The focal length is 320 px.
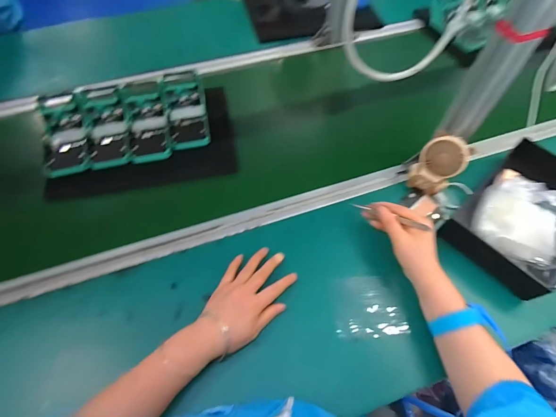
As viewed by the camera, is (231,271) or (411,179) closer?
(231,271)

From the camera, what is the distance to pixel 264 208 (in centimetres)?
55.0

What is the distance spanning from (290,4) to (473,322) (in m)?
0.91

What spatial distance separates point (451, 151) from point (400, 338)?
0.30 metres

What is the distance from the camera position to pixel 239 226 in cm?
54.0

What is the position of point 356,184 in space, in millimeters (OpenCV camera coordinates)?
(144, -44, 588)

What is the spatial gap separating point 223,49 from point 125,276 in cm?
118.9

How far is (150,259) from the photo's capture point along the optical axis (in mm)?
503

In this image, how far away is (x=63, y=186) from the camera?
62.0 cm

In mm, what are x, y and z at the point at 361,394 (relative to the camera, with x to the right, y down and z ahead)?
(117, 260, 447)

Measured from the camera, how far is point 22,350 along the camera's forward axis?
1.547ft

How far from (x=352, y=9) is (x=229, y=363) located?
1.429 ft

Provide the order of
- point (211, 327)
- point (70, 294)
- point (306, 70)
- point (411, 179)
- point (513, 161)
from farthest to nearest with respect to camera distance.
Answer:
point (306, 70) > point (513, 161) > point (411, 179) > point (70, 294) > point (211, 327)

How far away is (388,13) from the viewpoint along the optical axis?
1118 millimetres

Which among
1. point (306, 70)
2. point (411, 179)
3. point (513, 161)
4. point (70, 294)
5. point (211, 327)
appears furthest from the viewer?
point (306, 70)

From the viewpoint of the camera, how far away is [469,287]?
516mm

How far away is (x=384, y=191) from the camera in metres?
0.57

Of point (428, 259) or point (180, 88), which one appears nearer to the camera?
point (428, 259)

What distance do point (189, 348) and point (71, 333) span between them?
210 mm

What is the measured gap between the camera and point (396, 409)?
1.738 feet

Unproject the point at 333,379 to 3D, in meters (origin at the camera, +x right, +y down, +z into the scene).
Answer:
(0.080, 0.245, 0.459)

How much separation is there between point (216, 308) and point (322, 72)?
2.254ft

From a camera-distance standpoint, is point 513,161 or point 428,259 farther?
point 513,161
